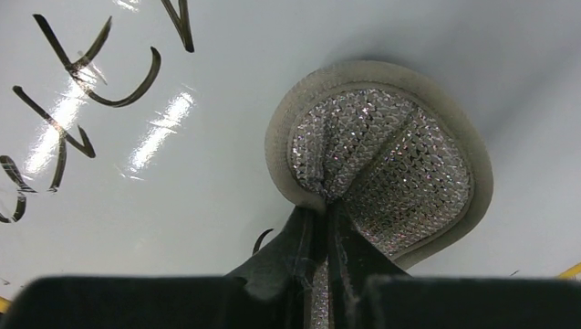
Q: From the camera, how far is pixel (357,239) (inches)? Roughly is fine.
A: 4 inches
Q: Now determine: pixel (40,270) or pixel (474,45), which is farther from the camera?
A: Pixel (40,270)
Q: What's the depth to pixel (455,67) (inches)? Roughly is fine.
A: 5 inches
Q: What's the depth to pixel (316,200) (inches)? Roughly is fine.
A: 5 inches
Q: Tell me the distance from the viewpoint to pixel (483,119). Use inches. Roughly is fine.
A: 5 inches
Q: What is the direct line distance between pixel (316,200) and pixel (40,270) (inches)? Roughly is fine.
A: 4 inches
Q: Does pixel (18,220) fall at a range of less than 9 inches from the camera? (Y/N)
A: Y
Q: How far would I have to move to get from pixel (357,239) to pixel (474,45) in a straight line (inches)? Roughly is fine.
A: 3 inches
